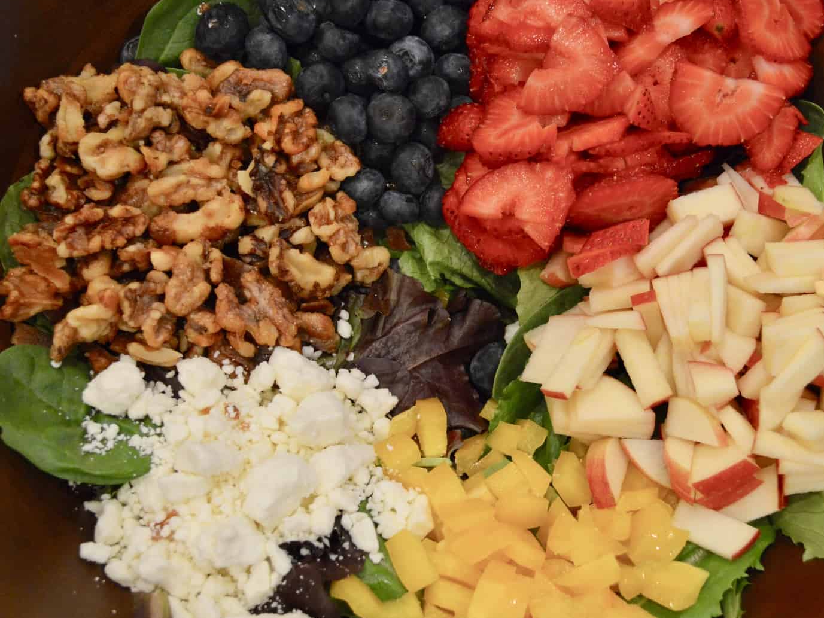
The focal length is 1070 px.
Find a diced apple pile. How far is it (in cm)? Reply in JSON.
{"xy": [726, 353], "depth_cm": 33.4}
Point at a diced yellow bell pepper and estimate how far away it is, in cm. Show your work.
Position in the image: (673, 584)
Edge pixels: (642, 584), (703, 584)
Size in pixels = 703 - 642 = 61 px
Physical size ≈ 1.9 cm
Distance = focal length * physical size / size in pixels = 1070 * 1.9 / 61 = 33.3 cm
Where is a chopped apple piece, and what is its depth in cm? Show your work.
Position in the image: (715, 530)
Edge pixels: (675, 513), (752, 545)
Size in pixels = sqrt((752 - 675)^2 + (545 - 513)^2) = 83 px
Physical size ≈ 2.6 cm
Distance = focal length * physical size / size in pixels = 1070 * 2.6 / 83 = 33.5 cm
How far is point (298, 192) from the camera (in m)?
0.36
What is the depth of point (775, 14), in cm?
34.5
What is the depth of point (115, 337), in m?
0.34
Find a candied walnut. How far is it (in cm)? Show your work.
Position in the image: (200, 221)
Edge pixels: (150, 235), (243, 209)
Size in pixels = sqrt((243 - 150)^2 + (235 - 209)^2) = 97 px
Physical size ≈ 3.1 cm
Distance = focal length * physical size / size in pixels = 1070 * 3.1 / 97 = 34.2 cm
